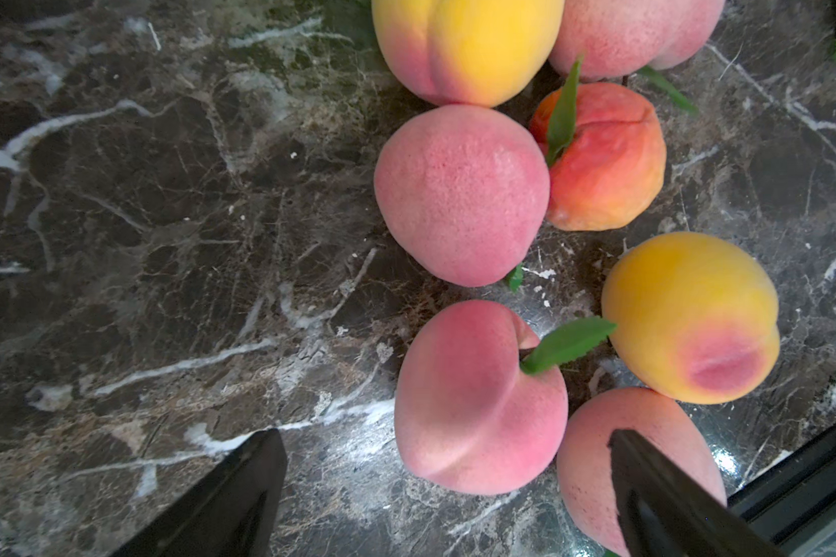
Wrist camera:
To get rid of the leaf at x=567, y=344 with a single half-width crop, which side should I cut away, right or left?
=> Right.
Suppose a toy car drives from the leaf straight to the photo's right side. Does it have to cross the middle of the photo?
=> No.
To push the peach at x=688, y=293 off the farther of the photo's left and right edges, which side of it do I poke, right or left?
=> Right.
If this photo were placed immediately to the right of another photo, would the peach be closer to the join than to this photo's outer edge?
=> No.
